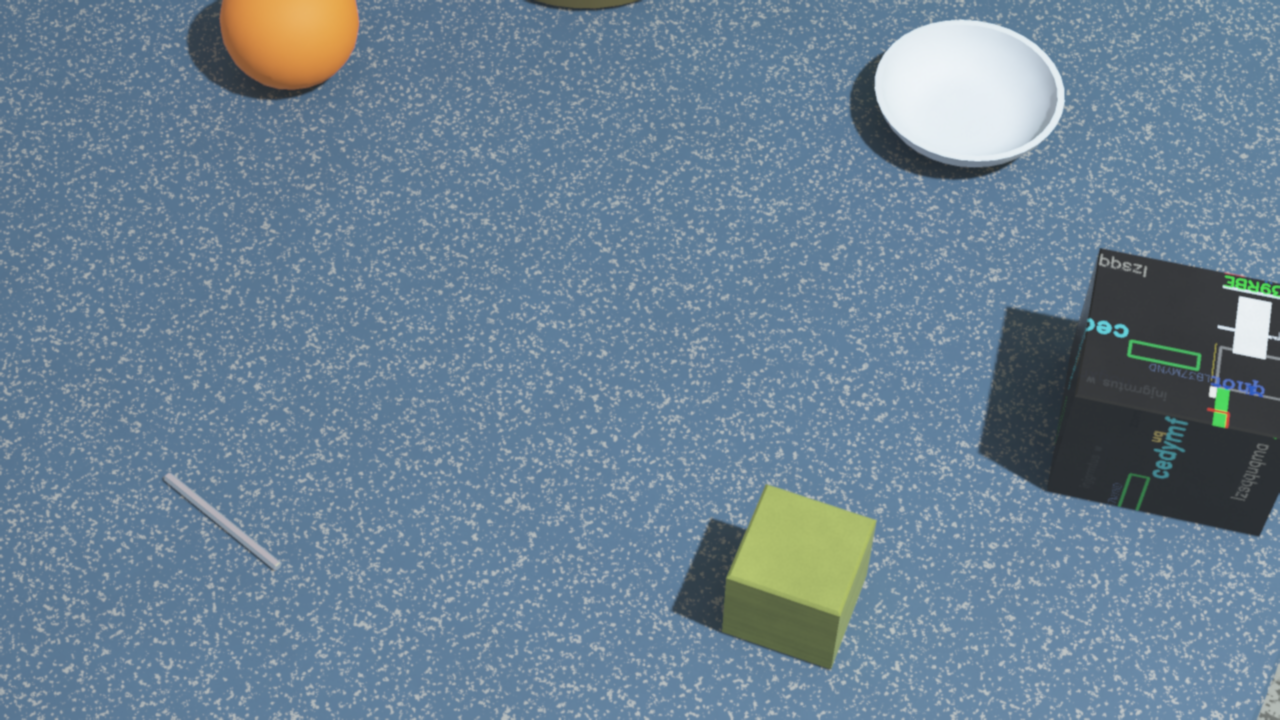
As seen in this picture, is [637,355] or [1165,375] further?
[637,355]

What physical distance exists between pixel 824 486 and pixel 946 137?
0.664ft

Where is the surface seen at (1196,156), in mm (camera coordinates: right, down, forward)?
(262, -96, 1040)

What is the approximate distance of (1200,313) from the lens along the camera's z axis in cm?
89.7

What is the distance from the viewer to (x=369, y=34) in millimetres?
1082

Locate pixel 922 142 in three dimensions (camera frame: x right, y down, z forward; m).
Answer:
(0.130, -0.100, 1.013)

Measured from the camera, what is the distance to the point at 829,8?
109.4cm

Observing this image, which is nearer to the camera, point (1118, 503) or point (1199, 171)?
point (1118, 503)

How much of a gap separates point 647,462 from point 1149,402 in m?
0.211

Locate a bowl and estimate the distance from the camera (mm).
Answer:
[969, 93], 1057 mm

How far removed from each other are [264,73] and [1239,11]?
0.478m

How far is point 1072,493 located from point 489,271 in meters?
0.276

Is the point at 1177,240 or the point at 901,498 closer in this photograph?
the point at 901,498

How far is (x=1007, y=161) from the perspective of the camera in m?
1.016

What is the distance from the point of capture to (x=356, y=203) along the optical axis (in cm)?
102.0

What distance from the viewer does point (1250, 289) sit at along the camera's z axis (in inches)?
35.58

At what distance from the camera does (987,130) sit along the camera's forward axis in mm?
1043

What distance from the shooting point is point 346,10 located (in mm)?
1031
